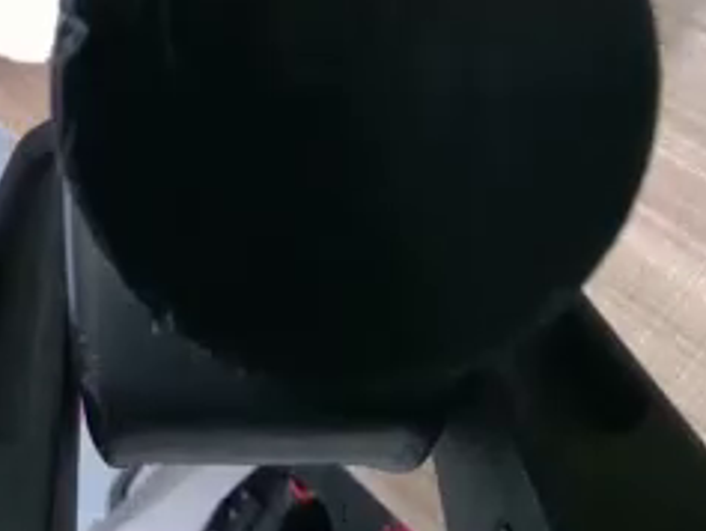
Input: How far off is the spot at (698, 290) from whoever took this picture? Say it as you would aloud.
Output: thirty-two centimetres
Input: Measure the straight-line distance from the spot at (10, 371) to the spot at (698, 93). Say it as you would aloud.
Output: twenty-nine centimetres
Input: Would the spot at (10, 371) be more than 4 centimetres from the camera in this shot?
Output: yes
